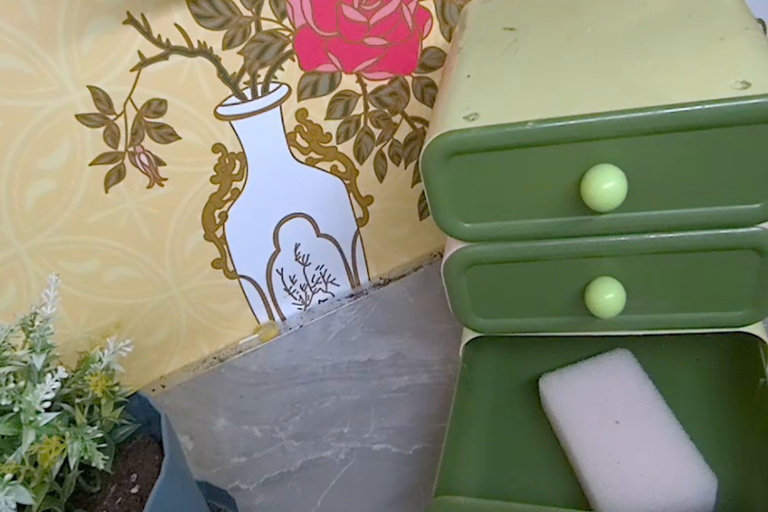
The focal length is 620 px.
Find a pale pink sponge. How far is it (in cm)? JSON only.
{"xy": [628, 439], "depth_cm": 34.5}
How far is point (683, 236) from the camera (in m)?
0.337
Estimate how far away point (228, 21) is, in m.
0.486
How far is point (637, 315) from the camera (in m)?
0.372
